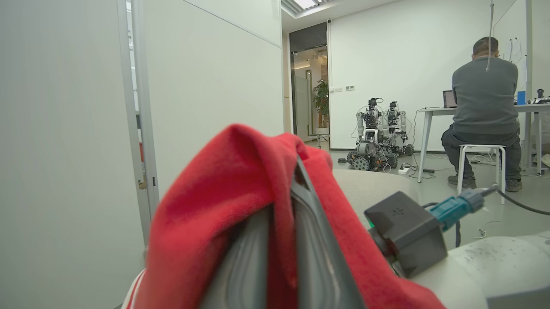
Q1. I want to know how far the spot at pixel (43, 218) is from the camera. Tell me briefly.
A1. It's roughly 54.4 cm from the lens.

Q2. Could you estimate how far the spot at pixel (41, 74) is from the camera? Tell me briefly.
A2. The depth is 53.0 cm.

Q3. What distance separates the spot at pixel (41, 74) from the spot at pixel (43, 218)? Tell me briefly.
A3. That's roughly 39.3 cm.

